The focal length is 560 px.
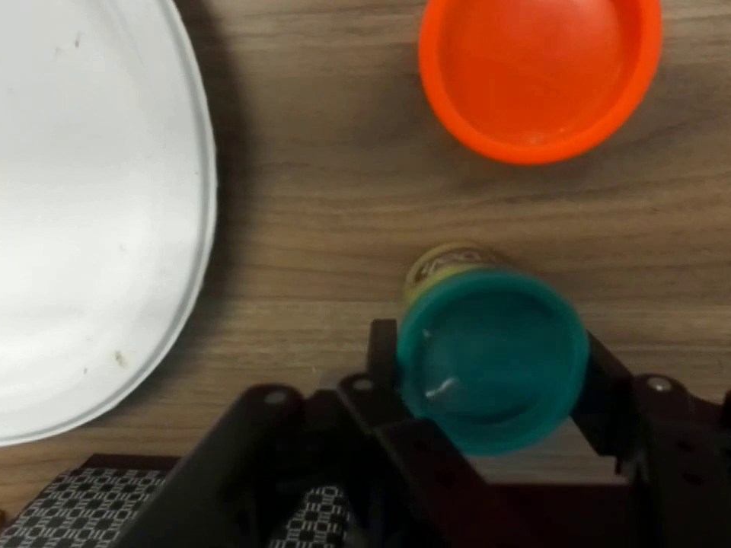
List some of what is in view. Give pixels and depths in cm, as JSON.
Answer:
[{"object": "teal-lidded jar", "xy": [488, 370], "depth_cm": 15.3}]

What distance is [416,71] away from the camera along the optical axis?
0.176 metres

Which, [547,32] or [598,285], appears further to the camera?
[598,285]

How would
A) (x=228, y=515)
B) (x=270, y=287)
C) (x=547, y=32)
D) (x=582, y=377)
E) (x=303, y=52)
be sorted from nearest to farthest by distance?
(x=228, y=515), (x=547, y=32), (x=582, y=377), (x=303, y=52), (x=270, y=287)

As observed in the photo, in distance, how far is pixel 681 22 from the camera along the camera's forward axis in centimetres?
16.3

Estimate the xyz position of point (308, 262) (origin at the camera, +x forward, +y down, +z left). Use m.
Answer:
(0.199, -0.004, 0.020)

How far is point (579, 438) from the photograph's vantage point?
207 millimetres

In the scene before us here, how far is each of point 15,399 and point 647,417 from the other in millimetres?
214

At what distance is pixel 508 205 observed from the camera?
0.605 ft

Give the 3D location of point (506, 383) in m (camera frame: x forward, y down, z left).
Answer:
(0.153, 0.030, -0.039)

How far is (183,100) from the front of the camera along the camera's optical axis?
0.184 meters

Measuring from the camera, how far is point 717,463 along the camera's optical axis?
0.298ft

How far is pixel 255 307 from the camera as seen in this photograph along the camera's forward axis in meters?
0.206

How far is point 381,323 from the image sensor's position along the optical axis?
0.159 m

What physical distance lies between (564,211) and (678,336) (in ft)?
0.198

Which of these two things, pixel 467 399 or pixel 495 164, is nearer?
pixel 467 399

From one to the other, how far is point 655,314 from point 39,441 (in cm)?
24.6

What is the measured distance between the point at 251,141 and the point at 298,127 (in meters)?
0.017
